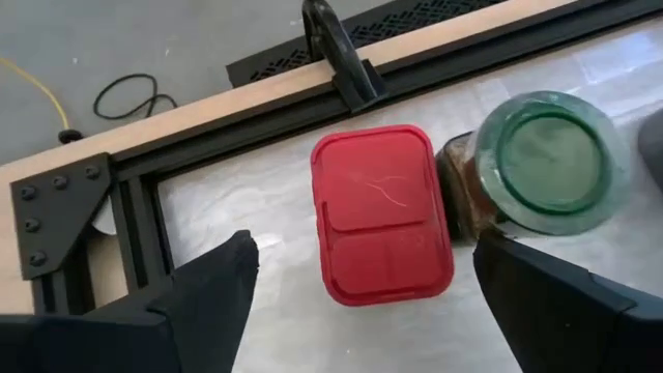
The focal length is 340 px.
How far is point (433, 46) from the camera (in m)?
0.22
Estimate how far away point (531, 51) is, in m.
0.21
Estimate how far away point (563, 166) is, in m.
0.10
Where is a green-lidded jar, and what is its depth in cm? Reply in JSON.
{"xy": [549, 160], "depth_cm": 10.0}
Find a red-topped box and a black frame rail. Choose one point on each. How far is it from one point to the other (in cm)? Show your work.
Red-topped box: at (382, 211), depth ~ 12.1 cm
Black frame rail: at (260, 124), depth ~ 21.3 cm
Gap across the image ~ 8.1 cm
Depth gap = 21.3 - 12.1 = 9.2 cm
Straight-line distance = sqrt(gap across the image**2 + depth gap**2) = sqrt(8.1**2 + 9.2**2) = 12.3 cm
